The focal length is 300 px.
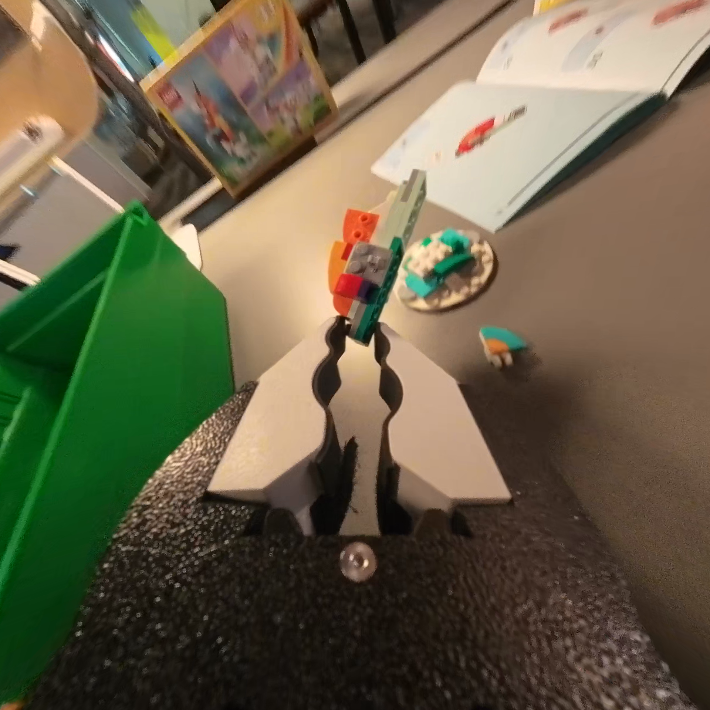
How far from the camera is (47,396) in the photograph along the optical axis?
288 millimetres

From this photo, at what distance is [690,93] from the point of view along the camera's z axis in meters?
0.177

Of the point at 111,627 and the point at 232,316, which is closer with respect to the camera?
the point at 111,627

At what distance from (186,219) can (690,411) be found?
0.611 m

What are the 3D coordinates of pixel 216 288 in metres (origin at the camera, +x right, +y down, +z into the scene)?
(-0.137, -0.066, 0.296)

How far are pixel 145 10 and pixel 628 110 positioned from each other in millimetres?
6771

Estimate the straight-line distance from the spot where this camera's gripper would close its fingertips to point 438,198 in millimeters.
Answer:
148

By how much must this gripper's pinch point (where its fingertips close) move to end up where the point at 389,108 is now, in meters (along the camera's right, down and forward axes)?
(0.041, -0.279, 0.204)

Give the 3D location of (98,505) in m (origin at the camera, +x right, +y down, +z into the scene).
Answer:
(-0.087, 0.051, 0.101)

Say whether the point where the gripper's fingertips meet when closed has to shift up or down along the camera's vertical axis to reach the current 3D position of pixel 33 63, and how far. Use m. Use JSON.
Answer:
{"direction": "up", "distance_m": 0.241}

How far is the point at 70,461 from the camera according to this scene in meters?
0.099

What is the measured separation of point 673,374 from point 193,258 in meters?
0.451

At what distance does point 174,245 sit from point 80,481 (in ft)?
0.711

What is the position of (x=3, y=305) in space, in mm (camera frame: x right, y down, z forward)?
(-2613, -370, 2215)

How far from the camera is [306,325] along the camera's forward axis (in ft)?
0.755

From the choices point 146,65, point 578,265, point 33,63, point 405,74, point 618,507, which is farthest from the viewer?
point 146,65

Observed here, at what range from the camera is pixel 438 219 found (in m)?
0.223

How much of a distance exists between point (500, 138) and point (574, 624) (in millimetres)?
278

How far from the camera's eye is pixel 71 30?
1.431 ft

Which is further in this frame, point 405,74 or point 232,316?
point 405,74

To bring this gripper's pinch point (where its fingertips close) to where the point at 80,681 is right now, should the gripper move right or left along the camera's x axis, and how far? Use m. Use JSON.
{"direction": "left", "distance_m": 0.037}

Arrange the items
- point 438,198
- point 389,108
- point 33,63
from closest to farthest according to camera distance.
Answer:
point 438,198
point 33,63
point 389,108

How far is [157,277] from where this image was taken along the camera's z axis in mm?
207

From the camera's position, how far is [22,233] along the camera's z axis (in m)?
2.856

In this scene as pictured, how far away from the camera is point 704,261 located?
131 millimetres

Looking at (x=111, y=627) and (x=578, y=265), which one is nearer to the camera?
(x=111, y=627)

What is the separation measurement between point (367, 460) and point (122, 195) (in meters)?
5.612
